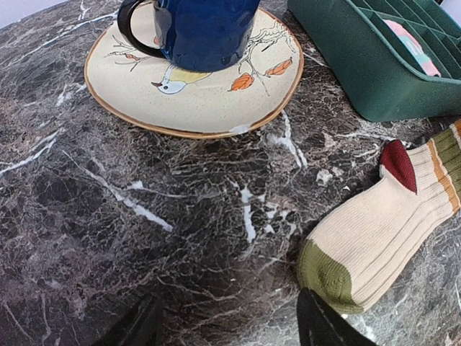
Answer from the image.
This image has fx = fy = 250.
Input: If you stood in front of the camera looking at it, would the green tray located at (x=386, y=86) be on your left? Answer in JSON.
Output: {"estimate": "yes"}
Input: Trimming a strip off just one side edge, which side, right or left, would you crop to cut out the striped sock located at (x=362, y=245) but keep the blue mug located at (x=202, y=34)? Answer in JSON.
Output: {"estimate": "right"}
